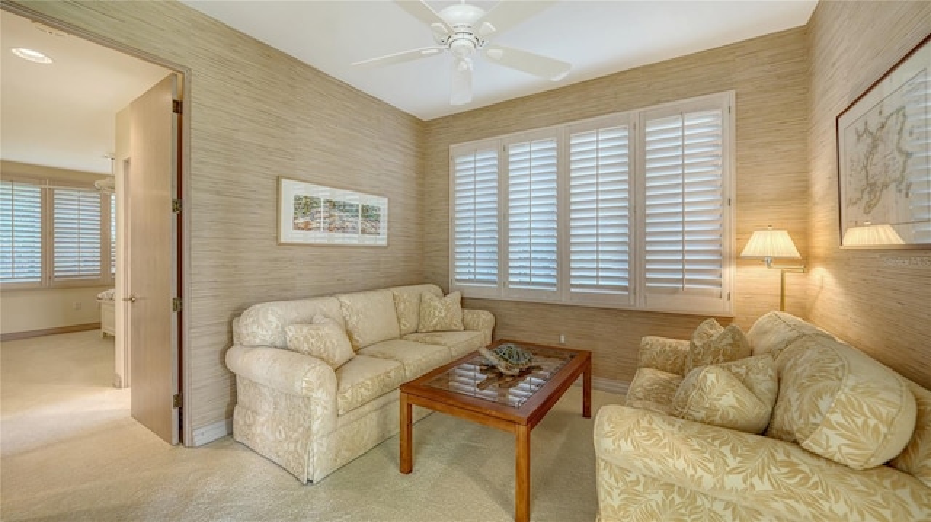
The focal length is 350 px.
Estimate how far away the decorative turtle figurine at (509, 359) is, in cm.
242.6
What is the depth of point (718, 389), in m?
1.326
